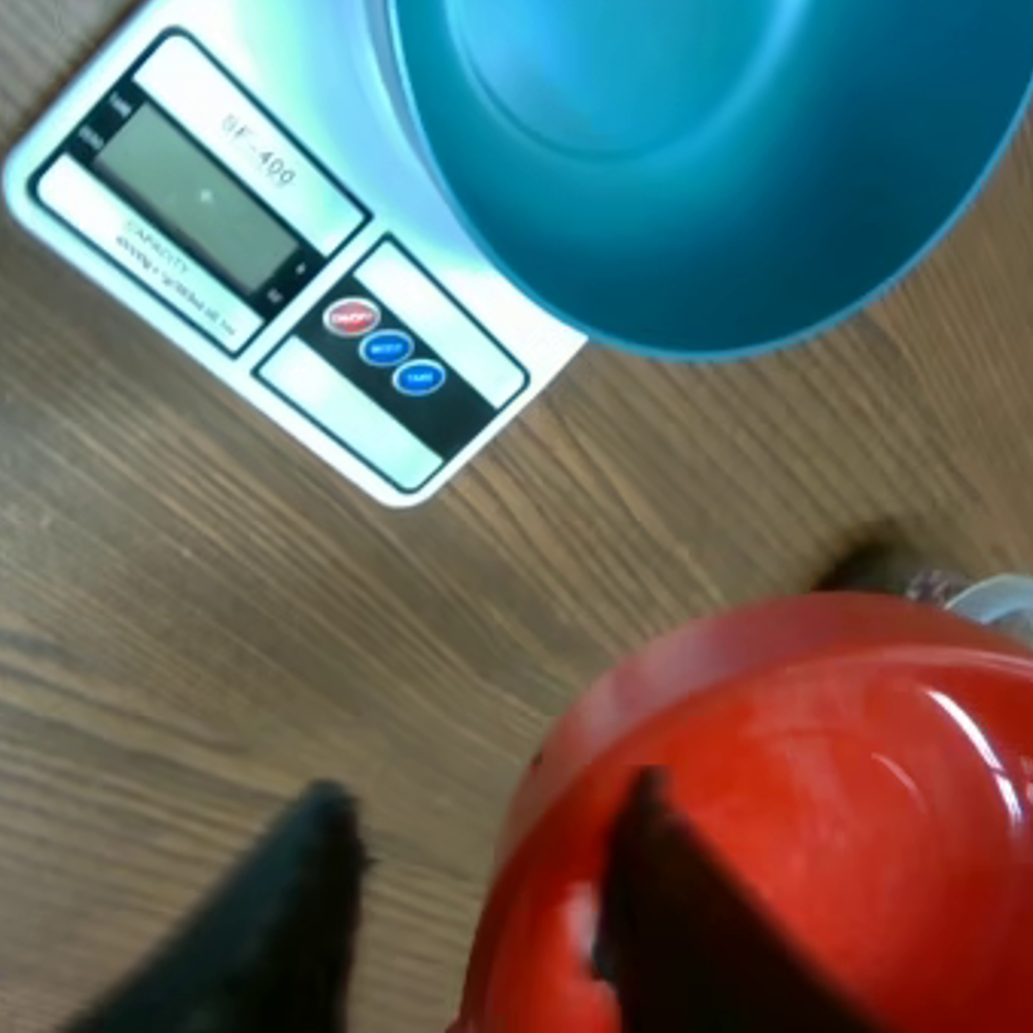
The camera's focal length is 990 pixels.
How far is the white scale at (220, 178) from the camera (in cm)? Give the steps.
Real size ≈ 15.1 cm
Edges: (129, 18), (541, 389)
Size in pixels = √((541 - 129)² + (389 - 18)²) = 554 px
Distance from the camera = focal length × real size / size in pixels = 990 × 15.1 / 554 = 27.0 cm
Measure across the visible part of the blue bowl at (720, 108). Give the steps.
Real size ≈ 14.1 cm
Edges: (425, 147), (1004, 147)
Size in pixels = 1004 - 425 = 579 px
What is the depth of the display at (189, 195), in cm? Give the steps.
Real size ≈ 5.0 cm
Edges: (119, 133), (274, 270)
Size in pixels = √((274 - 119)² + (270 - 133)²) = 207 px
Distance from the camera = focal length × real size / size in pixels = 990 × 5.0 / 207 = 23.9 cm
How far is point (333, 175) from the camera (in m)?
0.26
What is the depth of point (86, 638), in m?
0.31
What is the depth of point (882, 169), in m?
0.26
